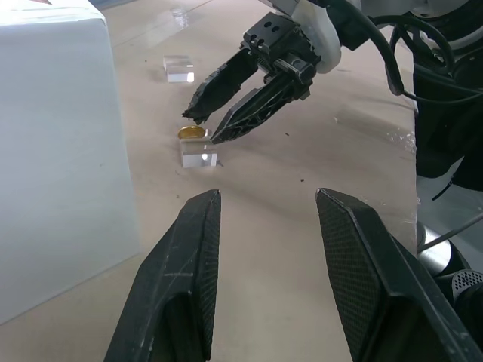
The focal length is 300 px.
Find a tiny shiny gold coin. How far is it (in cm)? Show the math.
Pixel: (186, 132)
Opposite edges: (178, 132), (204, 132)
Apparent size = 204 - 178 = 26 px
Actual size ≈ 2.2 cm
Depth = focal length · actual size / apparent size = 300 · 2.2 / 26 = 25.4 cm
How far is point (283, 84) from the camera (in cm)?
20.9
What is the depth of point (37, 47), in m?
0.086
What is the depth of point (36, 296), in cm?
15.0
